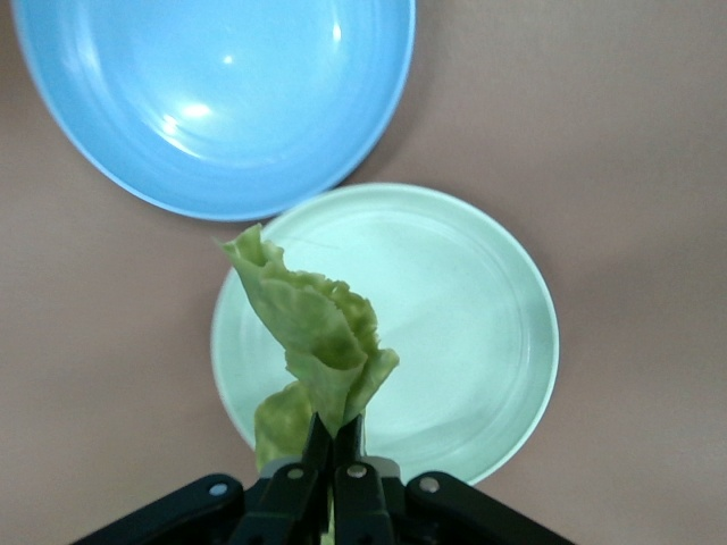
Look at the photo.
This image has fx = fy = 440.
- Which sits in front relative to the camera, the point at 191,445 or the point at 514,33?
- The point at 514,33.
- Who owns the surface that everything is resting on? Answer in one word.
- Unknown
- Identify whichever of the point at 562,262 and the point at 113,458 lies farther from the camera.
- The point at 113,458.
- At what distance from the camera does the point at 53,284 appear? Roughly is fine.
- ~0.29 meters.
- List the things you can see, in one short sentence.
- There is a blue dish, a pale green plate, a leafy green piece that looks like lettuce, and a black gripper.
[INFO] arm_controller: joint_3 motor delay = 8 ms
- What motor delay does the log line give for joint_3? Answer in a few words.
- 8 ms
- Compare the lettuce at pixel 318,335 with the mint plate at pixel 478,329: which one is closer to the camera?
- The lettuce.
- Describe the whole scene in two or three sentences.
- A black gripper at the bottom of the view holds a curled green leaf over a pale green plate. A shiny blue dish sits at the upper left, partly out of view. Both dishes rest on a plain brownish surface.
